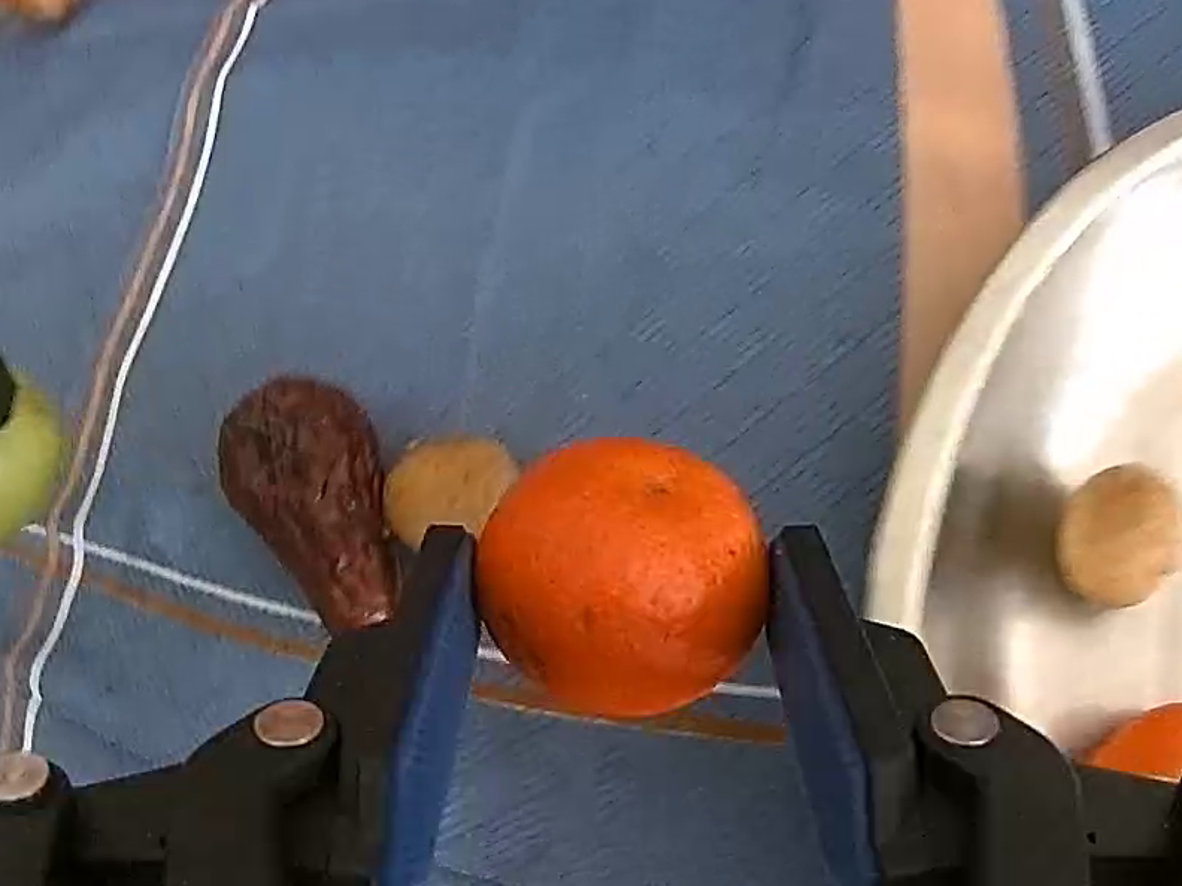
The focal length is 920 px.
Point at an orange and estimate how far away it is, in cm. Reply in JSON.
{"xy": [621, 560], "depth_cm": 10.4}
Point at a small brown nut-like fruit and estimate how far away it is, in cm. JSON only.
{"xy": [1120, 533], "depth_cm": 13.7}
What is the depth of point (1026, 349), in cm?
14.9
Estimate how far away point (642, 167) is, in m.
0.207
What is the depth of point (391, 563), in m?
0.171
